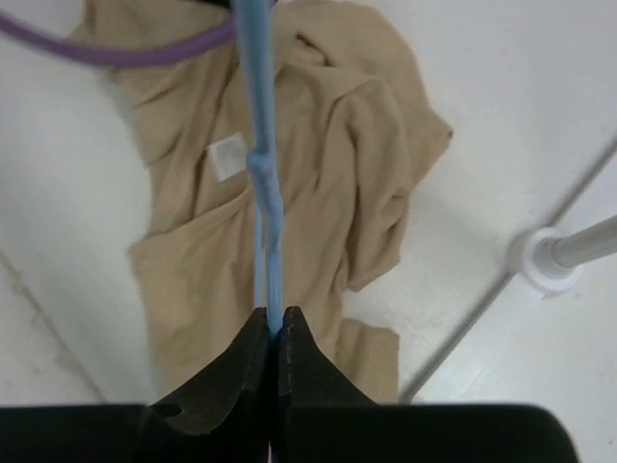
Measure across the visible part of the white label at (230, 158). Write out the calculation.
True size ≈ 3.0 cm
Edges: (222, 139), (236, 173)
Size in the image = √((236 - 222)² + (173 - 139)²) = 37 px
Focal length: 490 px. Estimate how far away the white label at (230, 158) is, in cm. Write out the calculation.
Distance from the camera = focal length · true size / size in the image = 490 · 3.0 / 37 = 39.7 cm
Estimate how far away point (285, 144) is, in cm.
41.0
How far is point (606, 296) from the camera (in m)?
0.429
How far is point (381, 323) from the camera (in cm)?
41.4
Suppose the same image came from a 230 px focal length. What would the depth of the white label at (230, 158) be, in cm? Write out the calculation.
Distance from the camera = focal length · true size / size in the image = 230 · 3.0 / 37 = 18.6 cm
